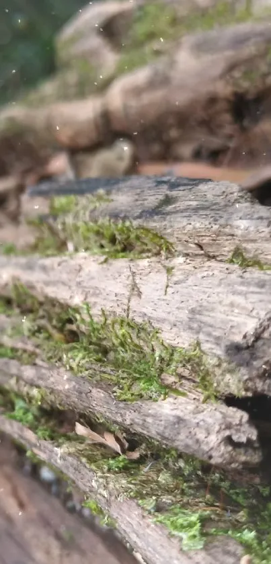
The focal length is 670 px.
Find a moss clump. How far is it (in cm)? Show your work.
Location: (99, 239)
Opposite edges: (37, 235), (172, 245)
Span in the image = sqrt((172 - 37)^2 + (245 - 235)^2) = 135 px
Real span: about 7.0 cm
Distance from the camera = focal length * real span / span in the image = 670 * 7.0 / 135 = 34.7 cm
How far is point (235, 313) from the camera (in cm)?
27.5
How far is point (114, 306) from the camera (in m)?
0.320
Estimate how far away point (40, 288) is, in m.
0.367
